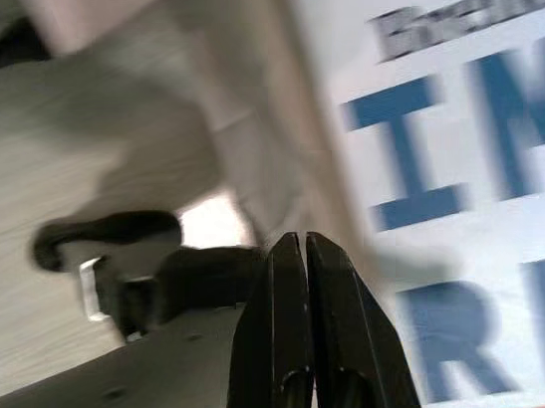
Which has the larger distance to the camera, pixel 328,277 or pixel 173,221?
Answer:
Pixel 173,221.
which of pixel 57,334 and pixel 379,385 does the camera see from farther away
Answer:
Pixel 57,334.
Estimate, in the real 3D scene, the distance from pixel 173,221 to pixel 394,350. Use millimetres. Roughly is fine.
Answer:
Approximately 524 mm.
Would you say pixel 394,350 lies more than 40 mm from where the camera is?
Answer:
Yes.
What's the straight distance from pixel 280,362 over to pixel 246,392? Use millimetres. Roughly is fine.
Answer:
Approximately 7 mm.
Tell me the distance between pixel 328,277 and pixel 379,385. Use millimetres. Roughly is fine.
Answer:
Approximately 24 mm.
